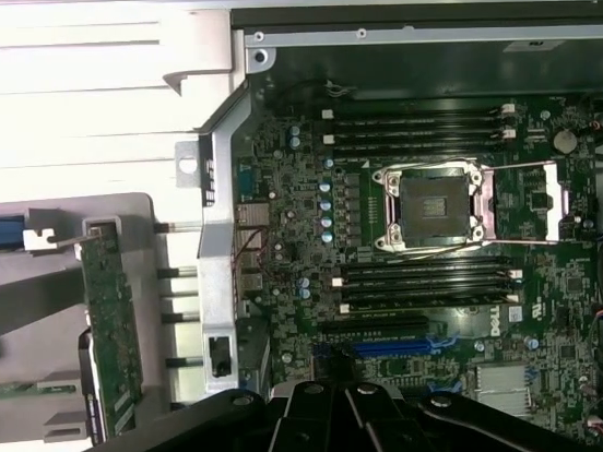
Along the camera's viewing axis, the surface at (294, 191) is 0.357 m out.
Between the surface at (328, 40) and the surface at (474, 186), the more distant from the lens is the surface at (474, 186).
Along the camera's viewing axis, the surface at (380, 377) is 0.363 m out.
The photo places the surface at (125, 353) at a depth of 0.335 m.
